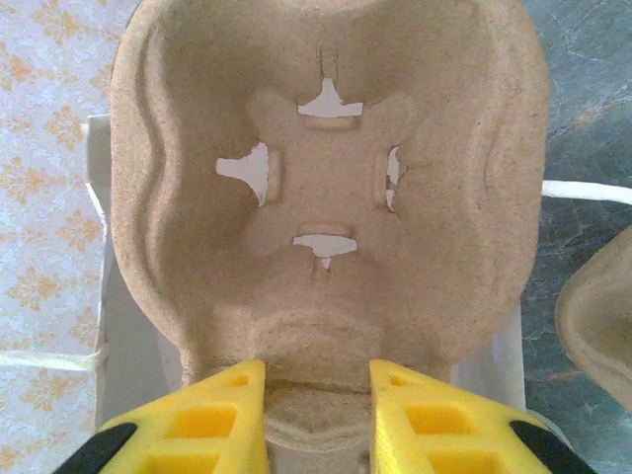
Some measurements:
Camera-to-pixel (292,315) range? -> 9.5 centimetres
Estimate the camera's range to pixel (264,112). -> 12.3 centimetres
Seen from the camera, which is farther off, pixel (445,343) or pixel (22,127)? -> pixel (22,127)
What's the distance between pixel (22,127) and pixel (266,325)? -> 56.9 centimetres
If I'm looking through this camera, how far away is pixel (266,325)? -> 9.6 centimetres
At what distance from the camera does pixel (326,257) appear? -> 12.2 centimetres
